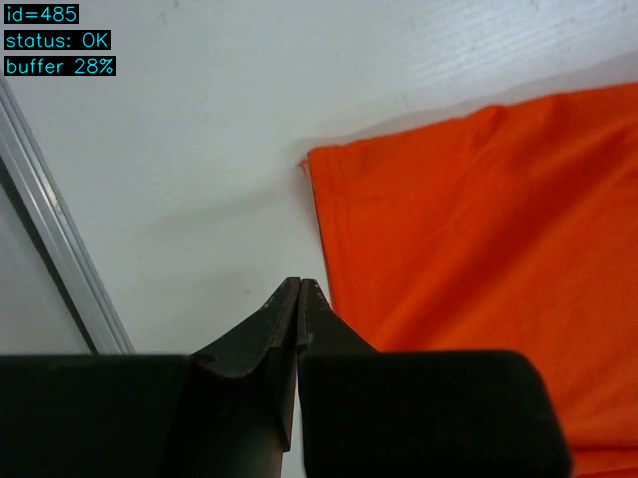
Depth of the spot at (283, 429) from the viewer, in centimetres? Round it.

Approximately 8 centimetres.

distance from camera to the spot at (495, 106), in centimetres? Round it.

It's about 21 centimetres away.

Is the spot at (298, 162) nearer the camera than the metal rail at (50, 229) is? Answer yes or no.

Yes.

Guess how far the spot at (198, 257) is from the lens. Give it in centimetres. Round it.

Around 26 centimetres.

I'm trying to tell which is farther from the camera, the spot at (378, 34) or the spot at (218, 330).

It's the spot at (218, 330).

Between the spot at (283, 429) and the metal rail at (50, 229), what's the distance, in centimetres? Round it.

Just about 26 centimetres.

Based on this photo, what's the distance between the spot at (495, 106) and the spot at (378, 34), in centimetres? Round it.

Close to 7 centimetres.

